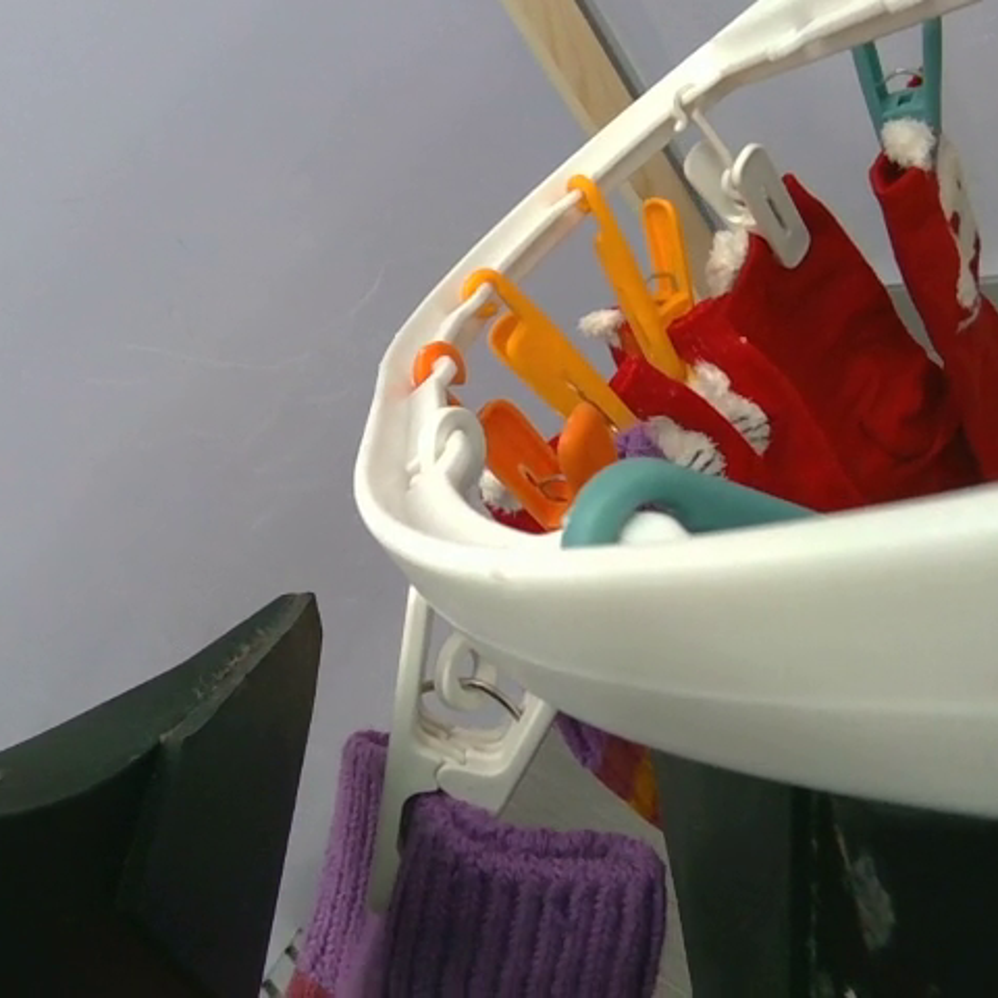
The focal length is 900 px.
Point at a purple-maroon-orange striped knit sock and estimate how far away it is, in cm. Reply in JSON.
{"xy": [529, 905], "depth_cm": 11.3}
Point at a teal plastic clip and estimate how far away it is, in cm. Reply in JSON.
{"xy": [913, 102], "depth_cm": 26.5}
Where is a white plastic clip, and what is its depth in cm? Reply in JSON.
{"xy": [454, 759], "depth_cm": 12.5}
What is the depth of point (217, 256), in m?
0.62
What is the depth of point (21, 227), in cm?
54.9
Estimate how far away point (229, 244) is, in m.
0.62
